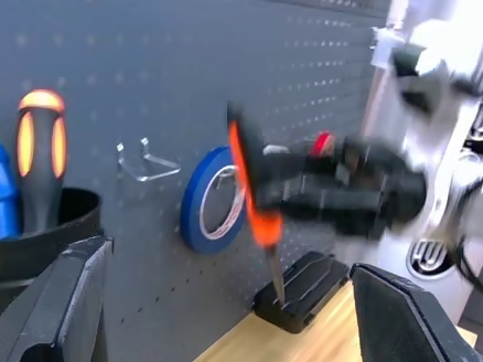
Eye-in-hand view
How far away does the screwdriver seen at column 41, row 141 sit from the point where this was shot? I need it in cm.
23.4 cm
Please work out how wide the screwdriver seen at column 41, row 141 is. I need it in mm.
26 mm
